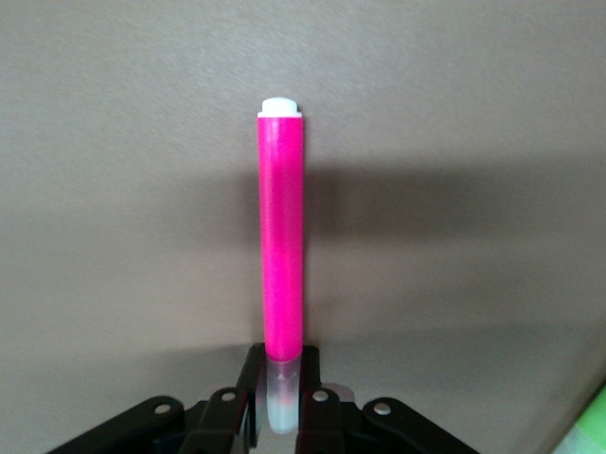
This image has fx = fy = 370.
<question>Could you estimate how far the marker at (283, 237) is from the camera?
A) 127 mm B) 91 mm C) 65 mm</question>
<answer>A</answer>
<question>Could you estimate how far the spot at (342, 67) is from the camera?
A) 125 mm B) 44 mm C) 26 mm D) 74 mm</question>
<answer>A</answer>
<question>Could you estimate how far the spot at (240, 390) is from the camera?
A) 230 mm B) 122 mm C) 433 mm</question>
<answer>B</answer>
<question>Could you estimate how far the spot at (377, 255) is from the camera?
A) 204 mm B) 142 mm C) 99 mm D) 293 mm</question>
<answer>B</answer>
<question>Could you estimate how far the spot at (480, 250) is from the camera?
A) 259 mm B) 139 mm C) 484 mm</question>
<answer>B</answer>
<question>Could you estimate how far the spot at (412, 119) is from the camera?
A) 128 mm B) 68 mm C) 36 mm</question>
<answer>A</answer>
